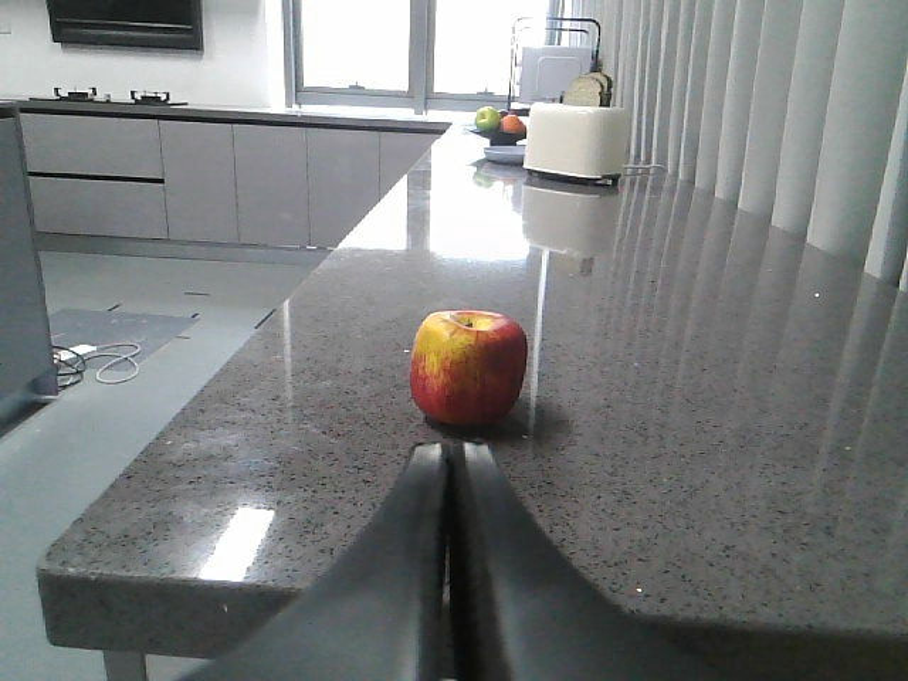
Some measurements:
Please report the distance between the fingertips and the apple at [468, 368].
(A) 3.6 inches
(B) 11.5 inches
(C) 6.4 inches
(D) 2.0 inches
B
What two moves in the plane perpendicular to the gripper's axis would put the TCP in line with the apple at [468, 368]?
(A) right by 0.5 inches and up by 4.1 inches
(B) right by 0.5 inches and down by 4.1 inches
B
